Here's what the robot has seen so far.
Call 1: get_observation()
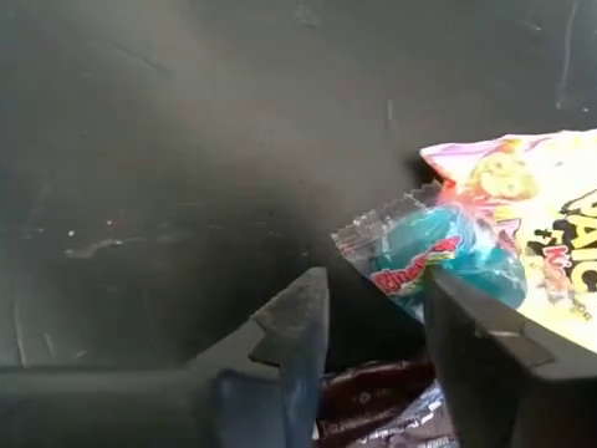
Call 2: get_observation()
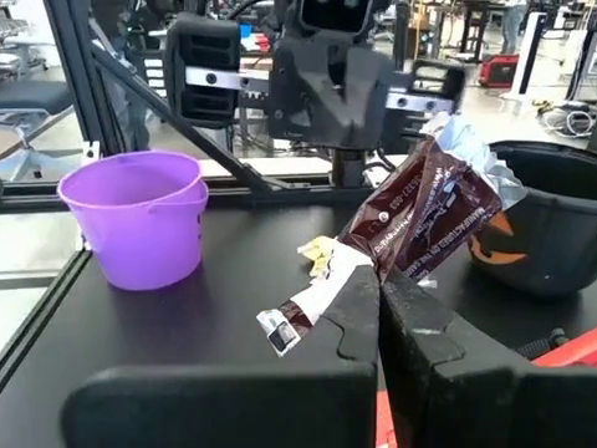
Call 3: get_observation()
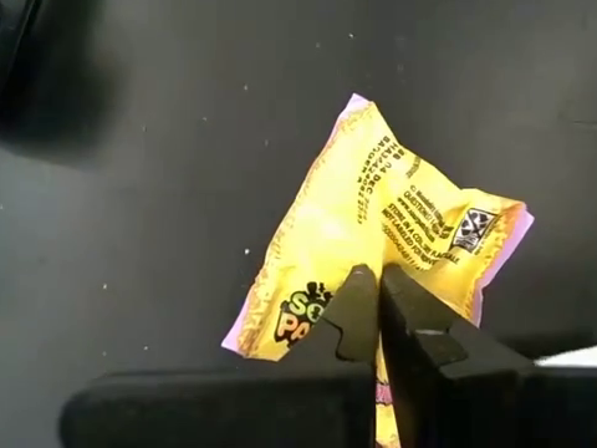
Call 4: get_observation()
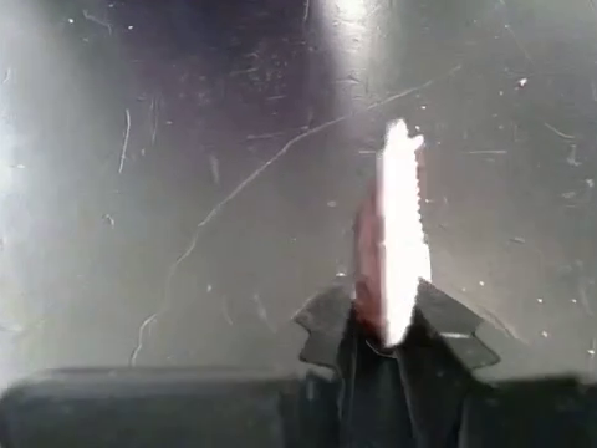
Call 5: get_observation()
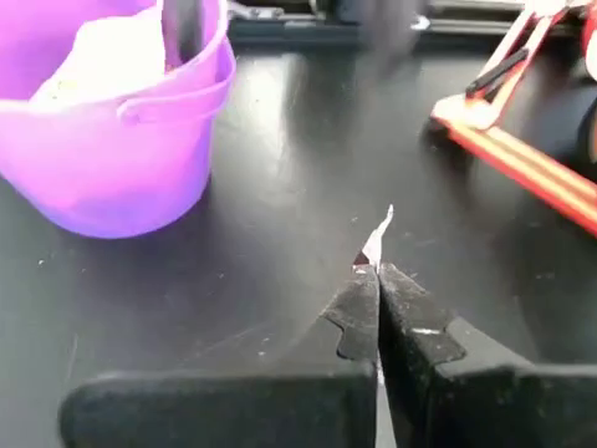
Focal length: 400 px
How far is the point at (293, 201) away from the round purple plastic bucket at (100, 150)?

The distance is about 0.136 m.

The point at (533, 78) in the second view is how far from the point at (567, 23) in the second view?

About 0.730 m apart.

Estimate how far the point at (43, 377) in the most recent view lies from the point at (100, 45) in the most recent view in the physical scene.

They're about 0.177 m apart.

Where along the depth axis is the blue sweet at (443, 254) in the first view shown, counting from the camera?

It's roughly 0.097 m from the lens.

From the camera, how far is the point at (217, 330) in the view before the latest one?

0.110 m, roughly.

